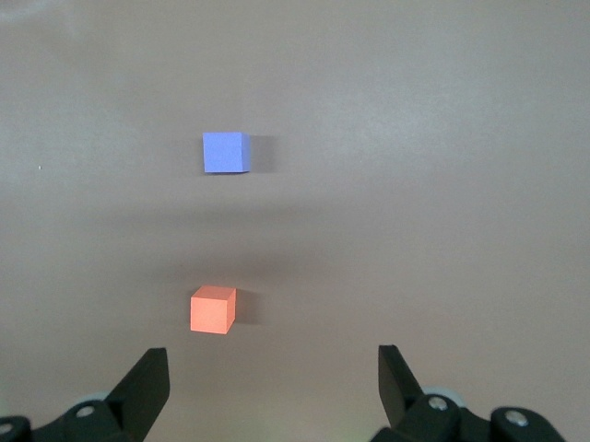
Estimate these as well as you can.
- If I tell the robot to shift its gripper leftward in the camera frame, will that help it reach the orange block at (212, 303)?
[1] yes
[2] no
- [1]
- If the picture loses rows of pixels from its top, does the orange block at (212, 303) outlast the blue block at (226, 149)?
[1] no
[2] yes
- [2]
